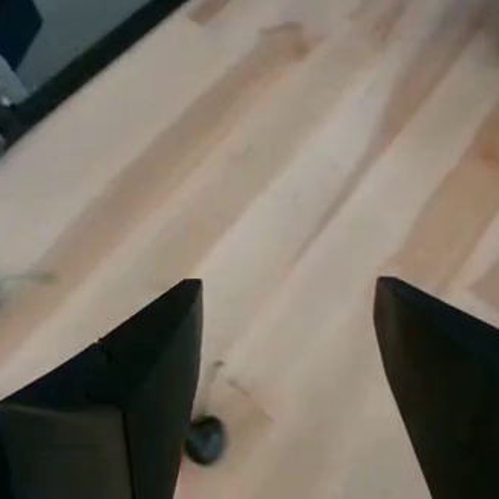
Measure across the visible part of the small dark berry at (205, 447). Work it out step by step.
True size ≈ 2.4 cm
Edges: (205, 417), (205, 466)
Size in pixels = 466 - 417 = 49 px
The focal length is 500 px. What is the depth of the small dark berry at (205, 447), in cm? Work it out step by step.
Depth = focal length · true size / size in pixels = 500 · 2.4 / 49 = 24.5 cm
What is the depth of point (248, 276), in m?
0.303
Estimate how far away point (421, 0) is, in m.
0.408
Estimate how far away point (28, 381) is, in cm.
26.5
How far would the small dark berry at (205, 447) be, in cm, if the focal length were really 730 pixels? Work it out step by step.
Depth = focal length · true size / size in pixels = 730 · 2.4 / 49 = 35.8 cm
